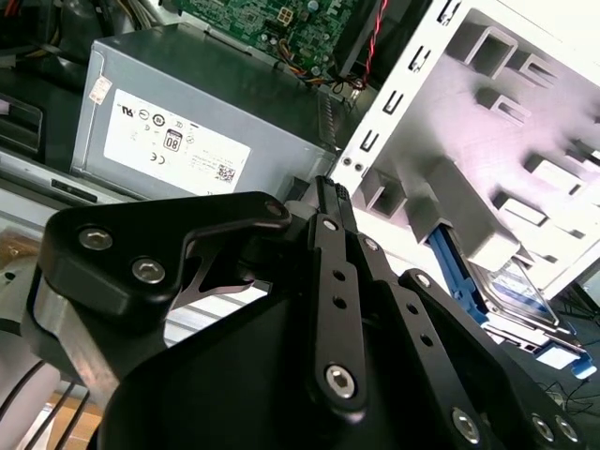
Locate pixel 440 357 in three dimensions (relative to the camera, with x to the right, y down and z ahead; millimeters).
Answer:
(30, 29, 80)

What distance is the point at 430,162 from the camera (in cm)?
37.3

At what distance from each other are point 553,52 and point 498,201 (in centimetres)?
14.4

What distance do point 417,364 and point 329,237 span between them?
0.051 metres

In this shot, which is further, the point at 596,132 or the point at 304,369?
the point at 596,132

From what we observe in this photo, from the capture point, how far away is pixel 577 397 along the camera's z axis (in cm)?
189.4

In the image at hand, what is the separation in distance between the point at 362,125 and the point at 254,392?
0.493 feet

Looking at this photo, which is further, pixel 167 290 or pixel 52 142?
pixel 52 142

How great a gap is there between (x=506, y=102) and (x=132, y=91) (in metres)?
0.295

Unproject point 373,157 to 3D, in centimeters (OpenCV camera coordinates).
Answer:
(3.9, -3.5, 19.5)

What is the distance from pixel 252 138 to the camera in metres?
0.207

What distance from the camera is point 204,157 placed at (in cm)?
21.4

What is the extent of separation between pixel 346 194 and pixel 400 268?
317 mm

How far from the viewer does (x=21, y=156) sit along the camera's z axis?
212mm

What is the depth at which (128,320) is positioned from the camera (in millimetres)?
70

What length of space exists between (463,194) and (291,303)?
0.266m

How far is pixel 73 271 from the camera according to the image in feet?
0.225

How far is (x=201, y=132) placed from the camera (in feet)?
0.678

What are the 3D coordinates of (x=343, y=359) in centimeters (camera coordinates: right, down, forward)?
(0.8, 2.5, 6.8)

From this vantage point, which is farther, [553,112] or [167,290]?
[553,112]

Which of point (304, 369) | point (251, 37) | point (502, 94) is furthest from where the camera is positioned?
point (502, 94)

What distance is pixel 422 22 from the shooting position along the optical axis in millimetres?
161

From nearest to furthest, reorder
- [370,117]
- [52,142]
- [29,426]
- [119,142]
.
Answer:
1. [370,117]
2. [119,142]
3. [52,142]
4. [29,426]
